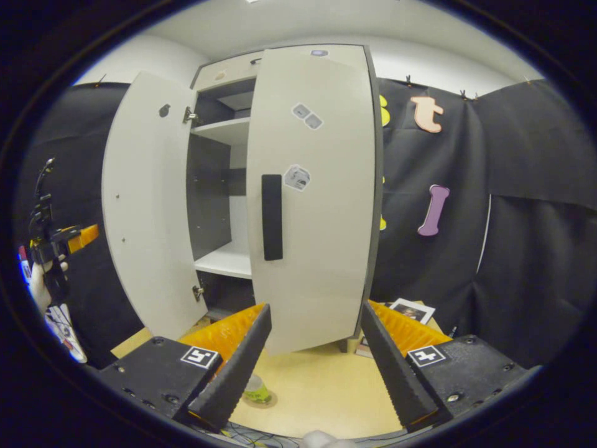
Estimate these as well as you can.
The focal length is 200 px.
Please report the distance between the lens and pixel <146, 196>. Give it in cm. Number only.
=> 32.4
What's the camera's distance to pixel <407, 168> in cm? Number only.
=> 73.4
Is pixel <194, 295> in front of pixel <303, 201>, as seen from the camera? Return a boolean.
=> False
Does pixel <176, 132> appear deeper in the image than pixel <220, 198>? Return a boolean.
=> False
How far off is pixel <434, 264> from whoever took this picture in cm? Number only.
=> 78.9
